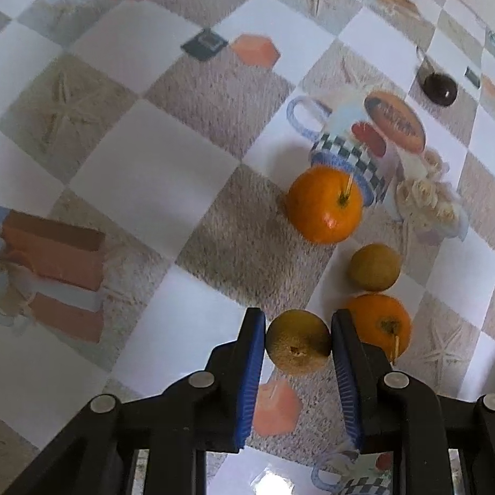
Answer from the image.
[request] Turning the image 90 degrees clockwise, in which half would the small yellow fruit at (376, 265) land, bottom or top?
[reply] bottom
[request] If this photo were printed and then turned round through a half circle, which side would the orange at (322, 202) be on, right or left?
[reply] left
